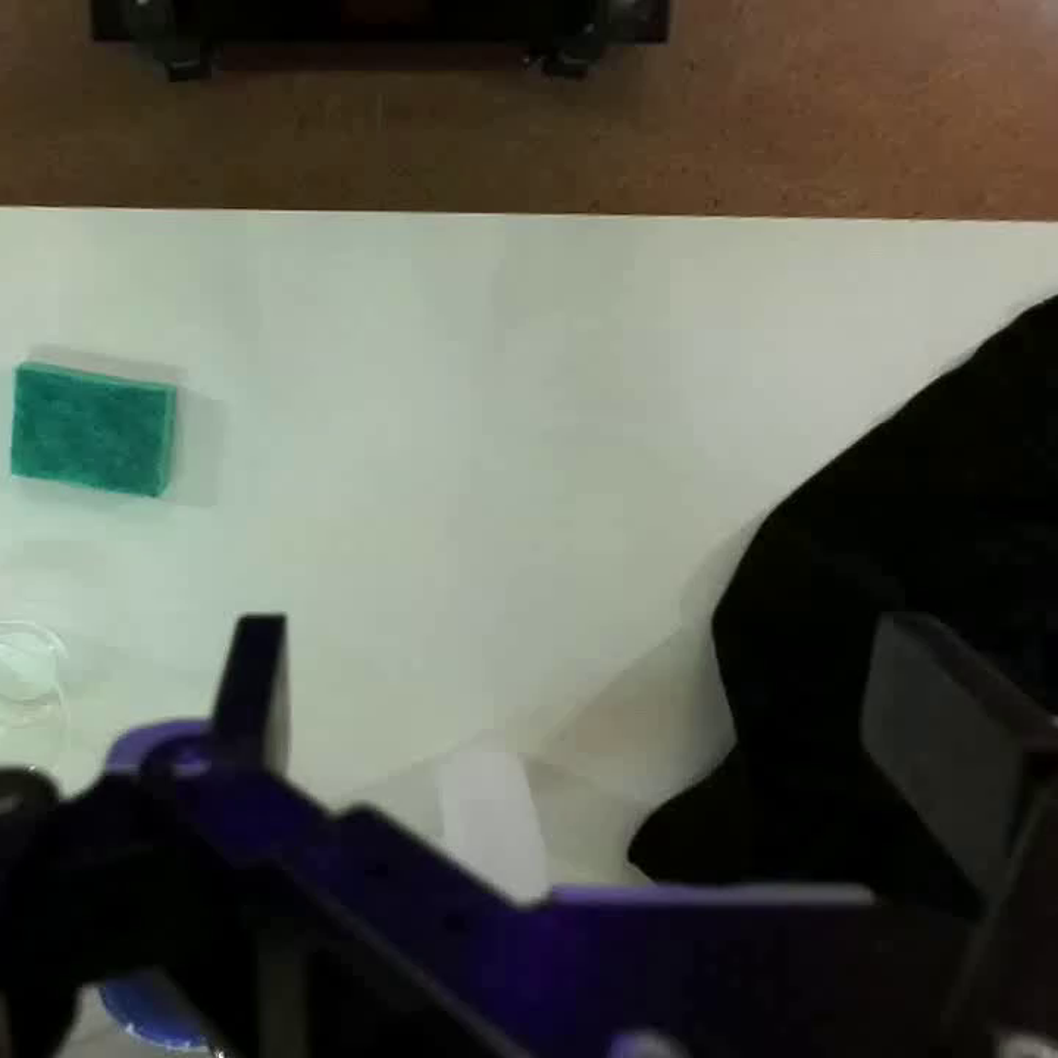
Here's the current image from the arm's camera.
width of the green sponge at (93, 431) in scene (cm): 9
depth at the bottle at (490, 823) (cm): 58
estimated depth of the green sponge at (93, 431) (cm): 58
